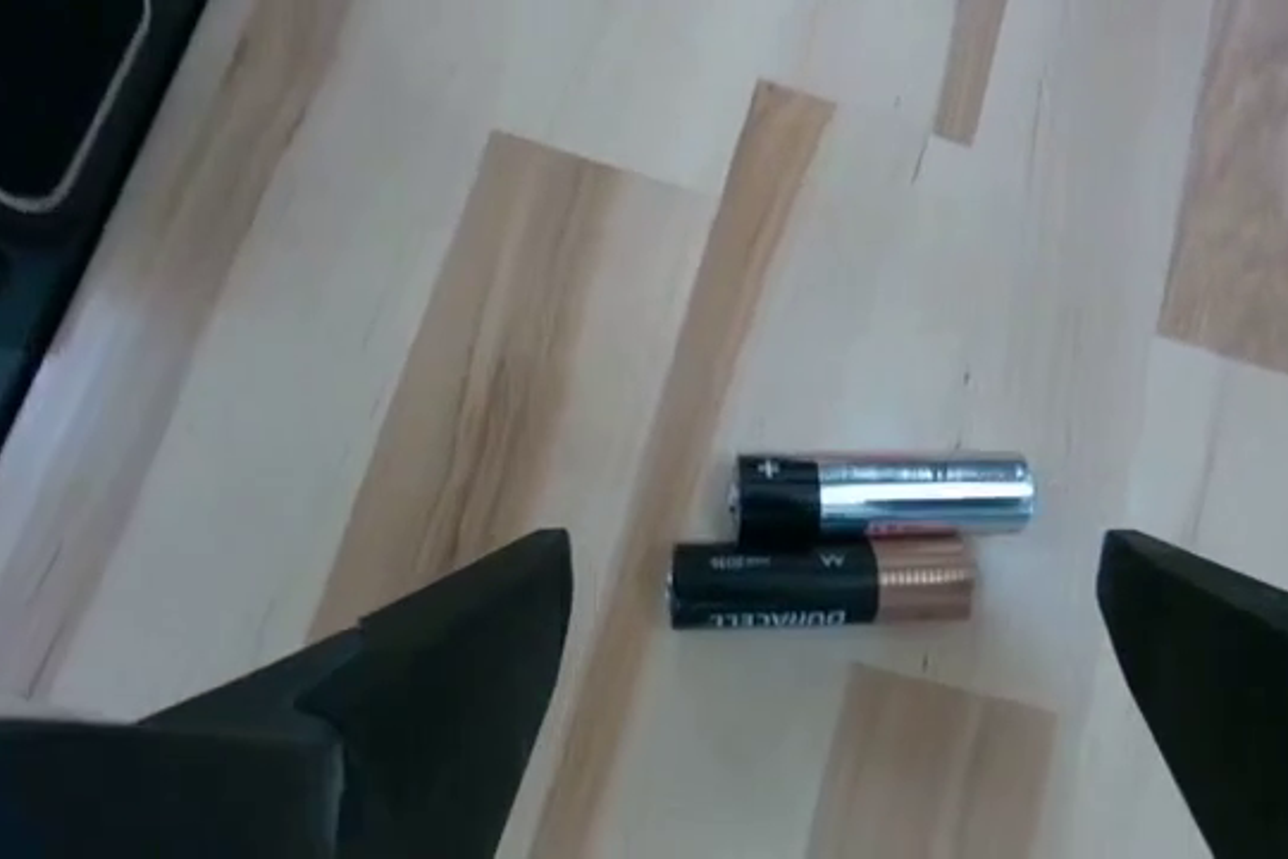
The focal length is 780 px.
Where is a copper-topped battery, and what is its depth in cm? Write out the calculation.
Pixel: (902, 581)
Endpoints: (668, 588), (973, 579)
Apparent size = sqrt((973 - 668)**2 + (588 - 579)**2) = 305 px
Actual size ~ 5.0 cm
Depth = focal length * actual size / apparent size = 780 * 5.0 / 305 = 12.8 cm
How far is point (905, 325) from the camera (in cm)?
14.3
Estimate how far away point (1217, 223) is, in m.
0.154
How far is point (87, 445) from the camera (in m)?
0.125
